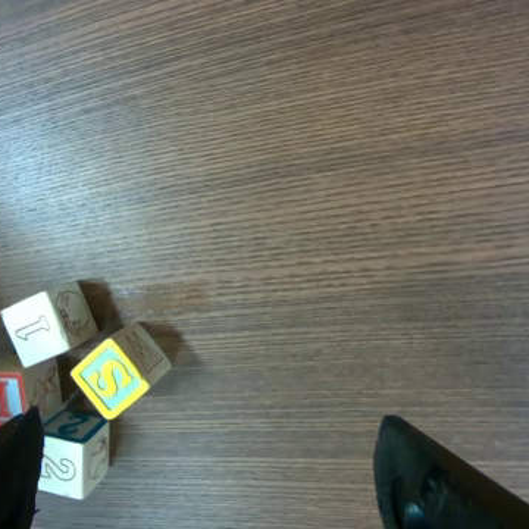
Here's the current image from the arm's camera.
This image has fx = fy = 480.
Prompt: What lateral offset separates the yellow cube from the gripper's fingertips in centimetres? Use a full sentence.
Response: Lining my fingers up with the yellow cube takes a sideways move of 3.7 cm left.

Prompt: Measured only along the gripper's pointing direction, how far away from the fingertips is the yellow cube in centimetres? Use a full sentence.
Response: The fingertips would draw level with the yellow cube after a forward move of 10.2 cm.

